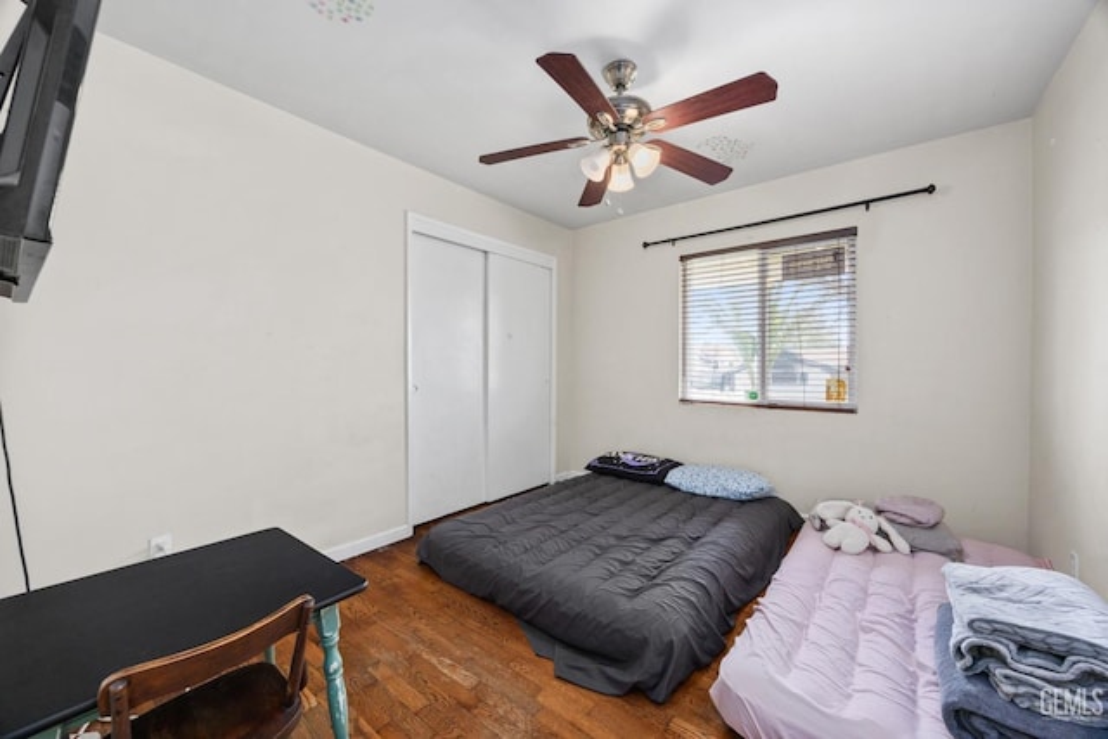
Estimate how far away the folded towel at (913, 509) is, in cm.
252.5
